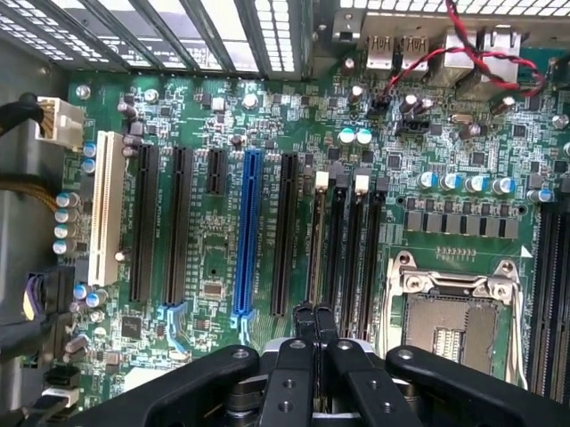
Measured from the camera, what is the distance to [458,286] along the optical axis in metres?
0.192

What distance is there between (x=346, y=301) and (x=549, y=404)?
0.119m

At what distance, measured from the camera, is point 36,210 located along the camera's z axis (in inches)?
7.77

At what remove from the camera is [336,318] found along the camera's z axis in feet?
0.647

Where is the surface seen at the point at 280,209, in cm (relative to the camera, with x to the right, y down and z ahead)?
(-0.2, -0.4, 19.1)

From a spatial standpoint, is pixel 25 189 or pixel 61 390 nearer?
pixel 25 189

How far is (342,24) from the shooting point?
169 millimetres

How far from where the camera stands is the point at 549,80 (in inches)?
7.44

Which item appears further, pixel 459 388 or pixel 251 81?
pixel 251 81

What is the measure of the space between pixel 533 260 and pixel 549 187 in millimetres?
41

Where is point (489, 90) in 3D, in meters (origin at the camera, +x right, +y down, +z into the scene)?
(0.104, -0.065, 0.176)

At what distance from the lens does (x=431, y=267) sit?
0.195m

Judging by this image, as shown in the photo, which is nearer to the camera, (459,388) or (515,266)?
(459,388)

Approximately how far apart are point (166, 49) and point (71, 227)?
0.379 feet

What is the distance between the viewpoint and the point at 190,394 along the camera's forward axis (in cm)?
8.5

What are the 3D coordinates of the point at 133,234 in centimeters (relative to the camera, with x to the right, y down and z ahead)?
(-8.5, 1.0, 19.7)

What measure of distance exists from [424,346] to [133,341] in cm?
16.8

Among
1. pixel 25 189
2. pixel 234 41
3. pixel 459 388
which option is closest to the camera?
pixel 459 388

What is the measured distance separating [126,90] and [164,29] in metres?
0.066

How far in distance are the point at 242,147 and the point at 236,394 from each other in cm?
13.8

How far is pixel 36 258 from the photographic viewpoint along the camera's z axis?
0.652 ft

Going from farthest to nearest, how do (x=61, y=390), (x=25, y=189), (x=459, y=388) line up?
(x=61, y=390) → (x=25, y=189) → (x=459, y=388)

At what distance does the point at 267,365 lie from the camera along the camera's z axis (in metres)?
0.106
